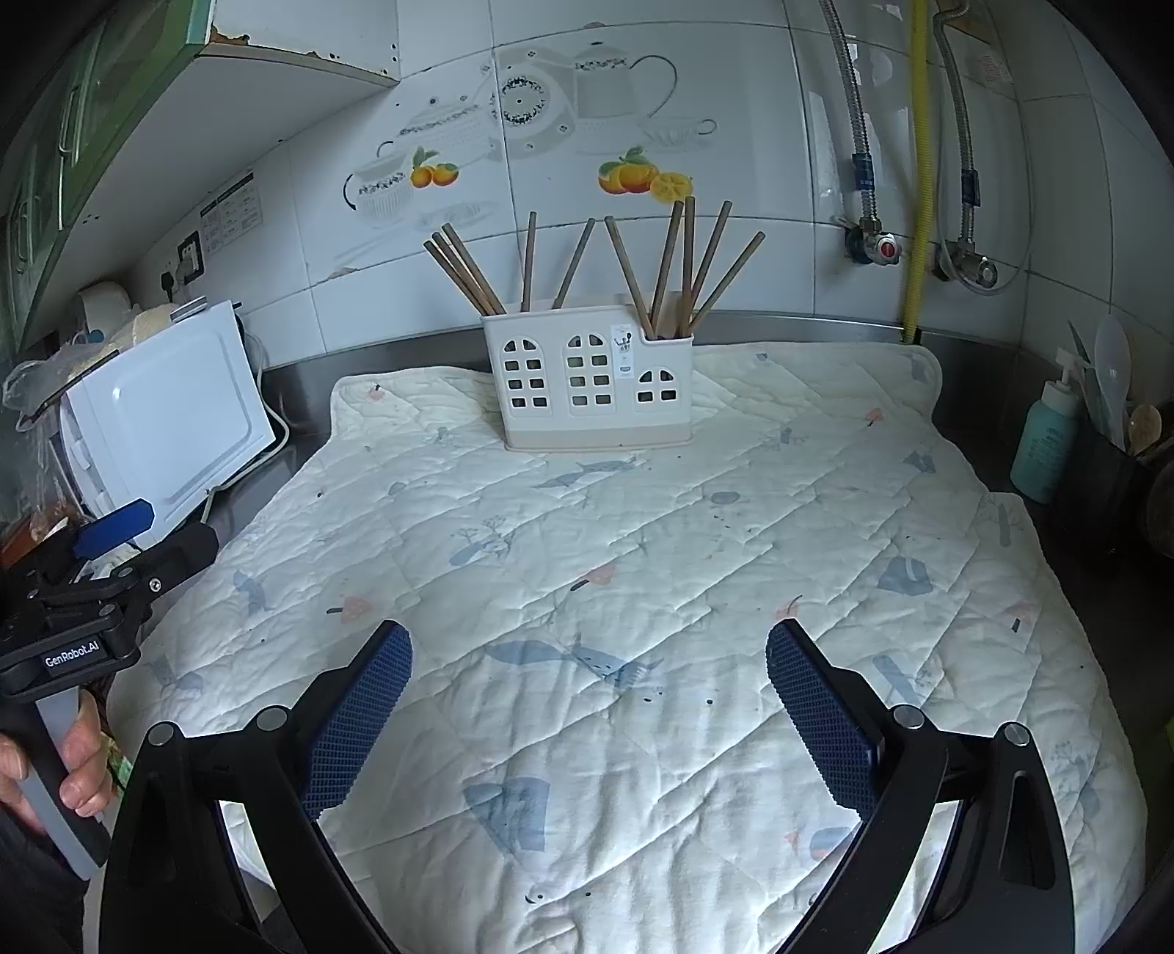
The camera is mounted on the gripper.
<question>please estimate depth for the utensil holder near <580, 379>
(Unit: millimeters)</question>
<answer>406 millimeters.</answer>
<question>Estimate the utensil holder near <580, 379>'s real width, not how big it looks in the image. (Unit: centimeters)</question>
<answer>18.7 centimeters.</answer>
